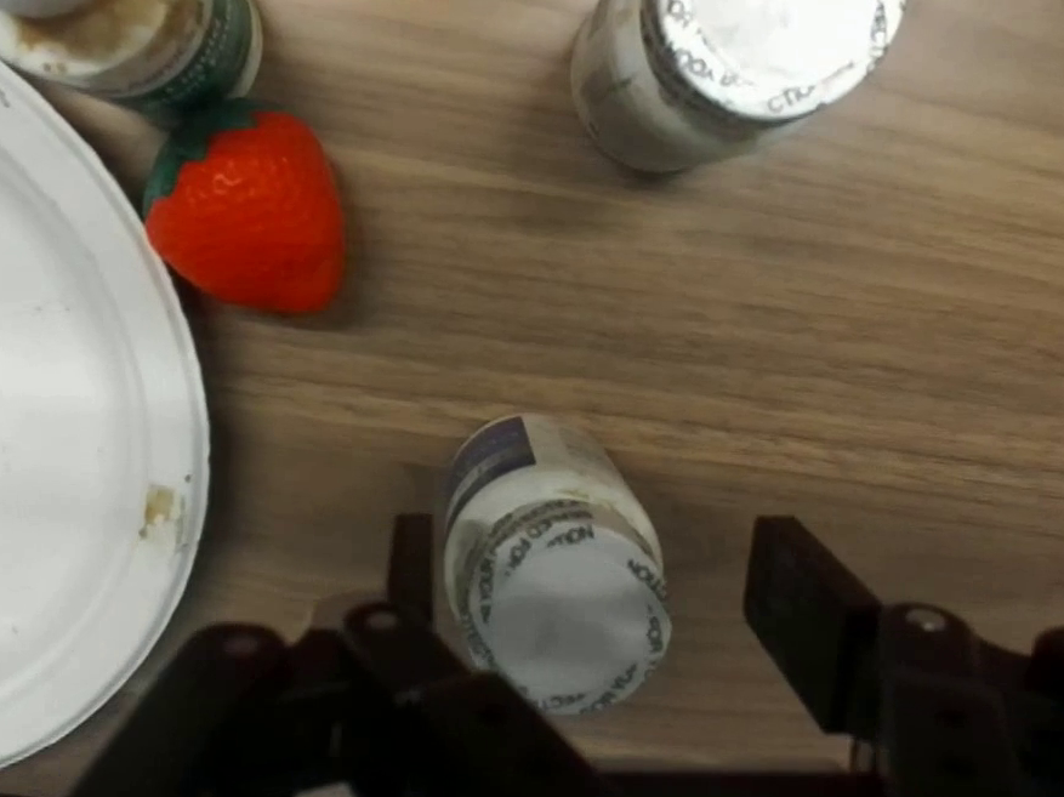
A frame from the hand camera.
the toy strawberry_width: 4.3 centimeters
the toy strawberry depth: 19.1 centimeters
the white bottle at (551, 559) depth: 16.4 centimeters
